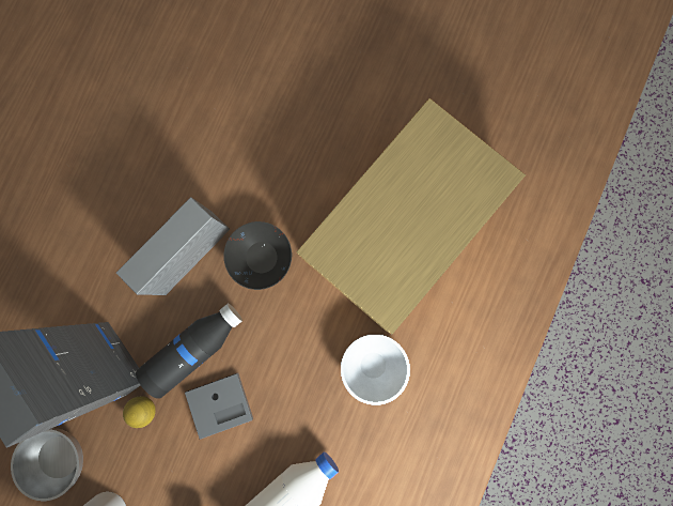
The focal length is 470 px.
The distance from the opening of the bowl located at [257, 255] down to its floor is 0.029 m.
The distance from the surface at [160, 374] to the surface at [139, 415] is 0.061 m.
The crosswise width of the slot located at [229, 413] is 0.016 m.
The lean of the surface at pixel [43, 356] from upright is 0 deg.
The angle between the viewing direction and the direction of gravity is 6 deg.
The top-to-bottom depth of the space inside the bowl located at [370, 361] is 0.039 m.
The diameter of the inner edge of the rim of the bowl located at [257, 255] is 0.088 m.
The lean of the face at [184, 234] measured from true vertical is 89 deg.
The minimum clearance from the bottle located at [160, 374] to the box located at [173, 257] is 0.058 m.
